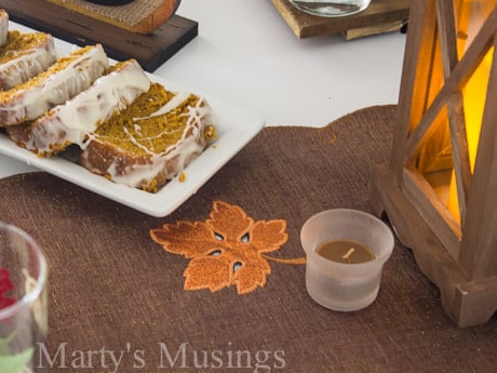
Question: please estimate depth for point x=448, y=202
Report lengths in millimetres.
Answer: The camera is 974 mm from point x=448, y=202.

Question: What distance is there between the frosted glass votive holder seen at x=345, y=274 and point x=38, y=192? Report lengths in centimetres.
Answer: Around 23.0 cm, point to point.

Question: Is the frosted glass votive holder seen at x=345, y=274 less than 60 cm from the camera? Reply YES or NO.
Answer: NO

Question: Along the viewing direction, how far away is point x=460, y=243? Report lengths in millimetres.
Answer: About 951 mm from the camera.

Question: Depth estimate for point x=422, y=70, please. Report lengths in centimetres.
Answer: Approximately 97.4 cm.

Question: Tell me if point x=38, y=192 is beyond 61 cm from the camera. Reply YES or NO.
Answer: YES

